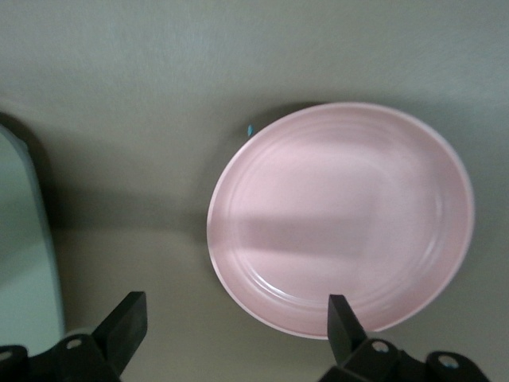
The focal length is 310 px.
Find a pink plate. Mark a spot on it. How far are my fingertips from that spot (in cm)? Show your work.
Where the fingertips would meet: pixel (237, 311), depth ≈ 16.4 cm
Pink plate: pixel (347, 199), depth ≈ 25.0 cm
Ahead = object depth − fingertip depth = 25.0 − 16.4 = 8.6 cm
Right of the fingertips ≈ 8.4 cm
Down from the fingertips ≈ -5.8 cm
Straight-line distance = √(ahead² + right² + down²) = √(8.6² + 8.4² + (-5.8)²) = 13.3 cm
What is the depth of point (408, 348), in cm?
30.1
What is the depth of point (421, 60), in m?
0.215
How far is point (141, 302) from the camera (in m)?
0.146
